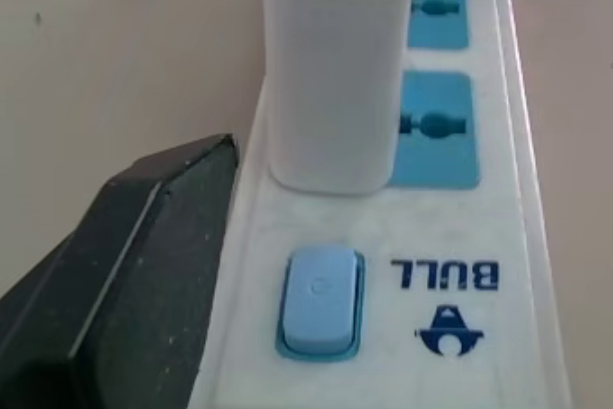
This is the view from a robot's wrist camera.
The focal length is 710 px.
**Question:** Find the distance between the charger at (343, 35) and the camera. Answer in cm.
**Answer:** About 11.1 centimeters.

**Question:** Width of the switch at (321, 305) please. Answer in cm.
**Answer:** Roughly 1.3 centimeters.

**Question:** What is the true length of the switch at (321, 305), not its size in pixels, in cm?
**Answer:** 1.9 centimeters, roughly.

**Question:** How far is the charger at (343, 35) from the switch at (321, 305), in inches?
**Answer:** ~1.7 inches

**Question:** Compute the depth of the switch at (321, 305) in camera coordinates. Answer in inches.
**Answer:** Estimated at 4.5 inches.

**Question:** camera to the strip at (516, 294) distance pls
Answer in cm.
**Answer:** That's 12.0 centimeters.

